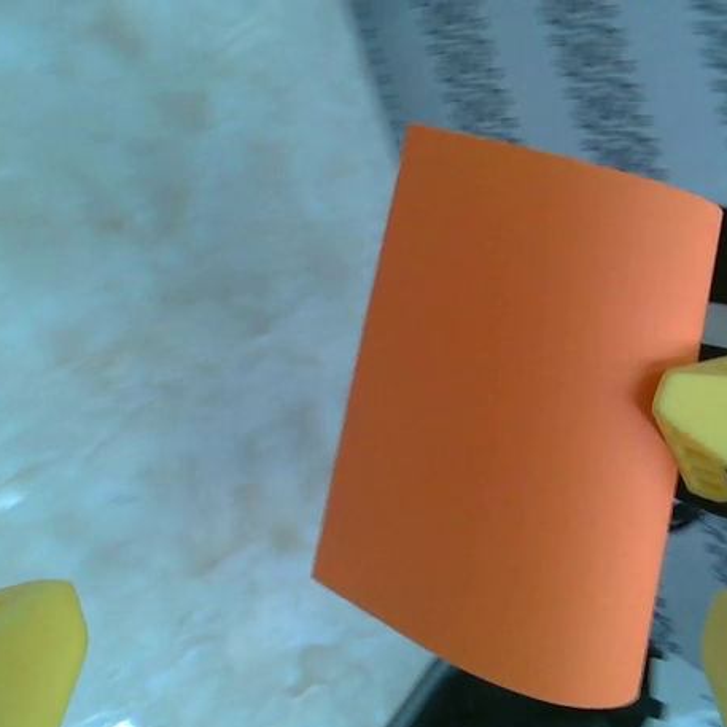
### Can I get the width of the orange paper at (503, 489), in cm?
My estimate is 10.4 cm.

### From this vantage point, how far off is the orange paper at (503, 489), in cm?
Its depth is about 19.2 cm.

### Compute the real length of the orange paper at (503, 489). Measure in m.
Maybe 0.160 m.

